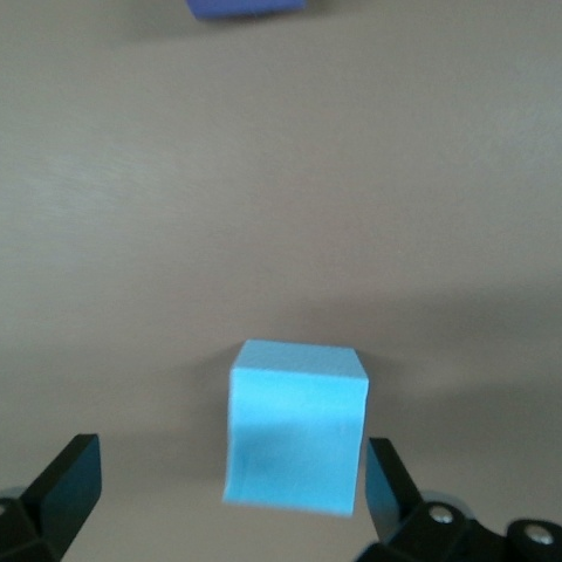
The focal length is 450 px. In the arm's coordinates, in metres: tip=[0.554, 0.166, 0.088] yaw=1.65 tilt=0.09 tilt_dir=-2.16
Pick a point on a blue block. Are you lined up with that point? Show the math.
Blue block: pixel (296, 429)
Going straight down, the gripper lands at: (246, 419)
Gap right in the picture ≈ 0.022 m
Gap up in the picture ≈ -0.004 m
Picture right, in the arm's axes = (cos(yaw), sin(yaw)) = (cos(1.65), sin(1.65)) = (-0.079, 0.997)
Picture up, in the arm's axes = (-sin(yaw), cos(yaw)) = (-0.997, -0.079)
Move = gap right * picture right + gap up * picture up = 0.022 * (-0.079, 0.997) + (-0.004) * (-0.997, -0.079) = (0.002, 0.022) m
Target = tip + move = (0.554, 0.166) + (0.002, 0.022) = (0.556, 0.188) m
Length of the move = sqrt(0.002^2 + 0.022^2) = 0.022 m
Lined up (within 0.02 m)? 0.022 >= 0.02, so no
